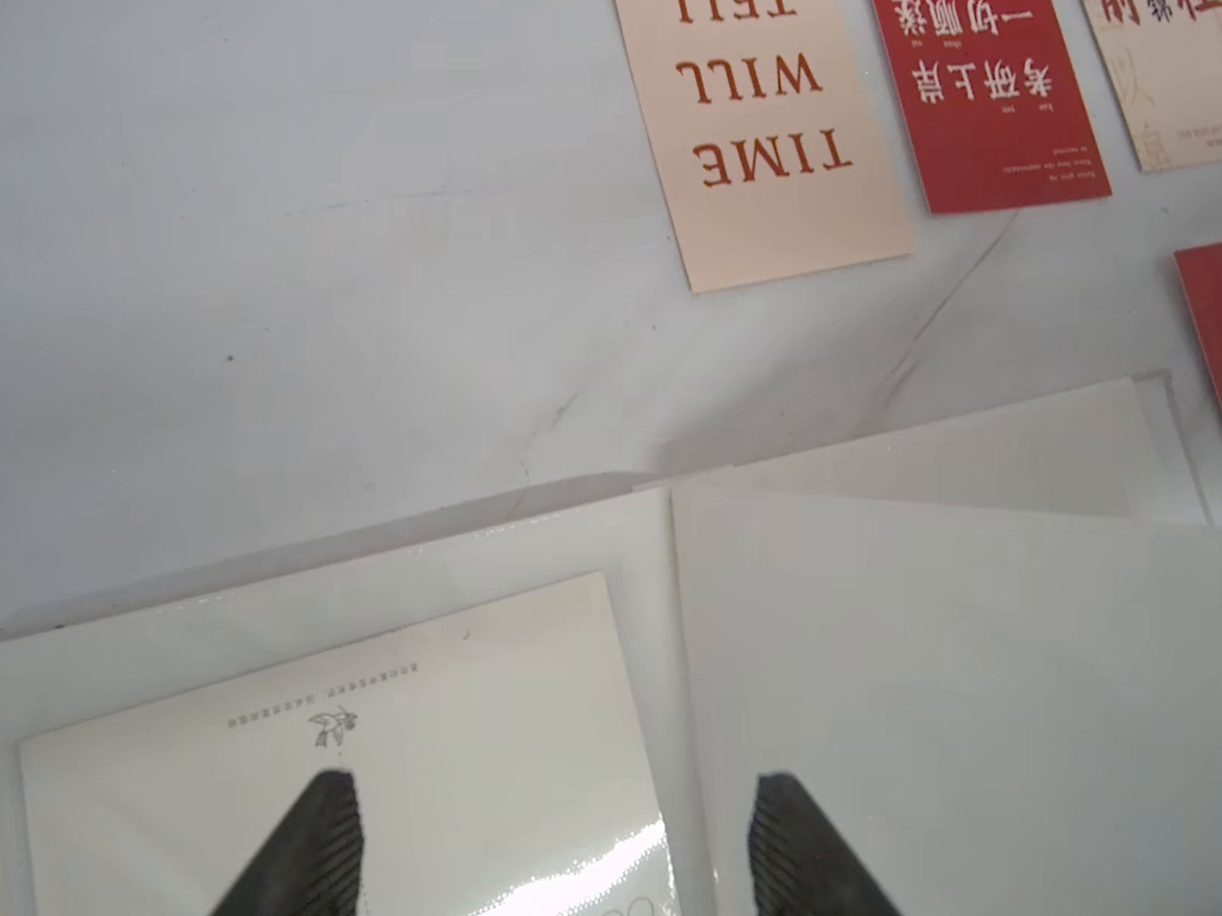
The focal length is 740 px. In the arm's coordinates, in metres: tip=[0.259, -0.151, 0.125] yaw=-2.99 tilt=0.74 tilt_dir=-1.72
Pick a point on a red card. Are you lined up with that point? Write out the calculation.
Red card: pixel (977, 56)
Going straight down, the gripper lands at: (477, 707)
Error right in the picture ≈ 0.197 m
Error up in the picture ≈ 0.223 m
Picture right, in the arm's axes = (cos(yaw), sin(yaw)) = (cos(-2.99), sin(-2.99)) = (-0.989, -0.151)
Picture up, in the arm's axes = (-sin(yaw), cos(yaw)) = (0.151, -0.989)
Move = error right × picture right + error up × picture up = 0.197 × (-0.989, -0.151) + 0.223 × (0.151, -0.989) = (-0.161, -0.250) m
New position = tip + move = (0.259, -0.151) + (-0.161, -0.250) = (0.098, -0.401) m
Length of the move = √((-0.161)² + (-0.250)²) = 0.297 m
Lined up (within 0.02 m)? 0.297 ≥ 0.02, so no
